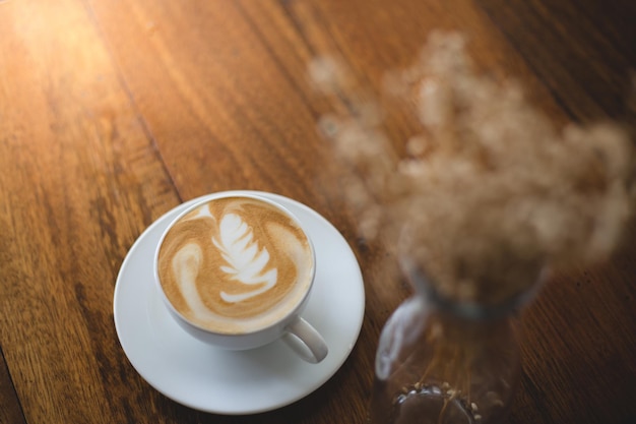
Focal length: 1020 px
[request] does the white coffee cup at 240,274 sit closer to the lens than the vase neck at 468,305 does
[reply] No.
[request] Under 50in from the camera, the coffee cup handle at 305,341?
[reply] Yes.
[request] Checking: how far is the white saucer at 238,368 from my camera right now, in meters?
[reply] Approximately 0.607m.
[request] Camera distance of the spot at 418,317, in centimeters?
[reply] Approximately 54.2cm.
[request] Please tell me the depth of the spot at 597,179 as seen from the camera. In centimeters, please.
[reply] Approximately 67.5cm.
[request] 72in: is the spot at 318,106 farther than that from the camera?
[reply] No.
